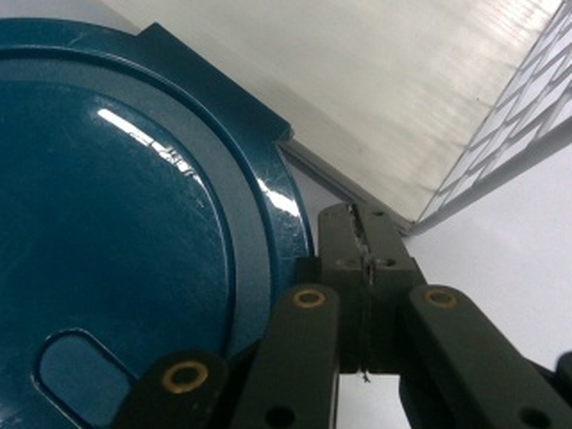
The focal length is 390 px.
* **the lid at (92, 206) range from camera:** 95 mm.
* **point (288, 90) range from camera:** 167 mm.
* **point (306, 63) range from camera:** 170 mm.
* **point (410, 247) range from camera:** 165 mm.
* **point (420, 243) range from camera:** 166 mm.
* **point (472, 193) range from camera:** 108 mm.
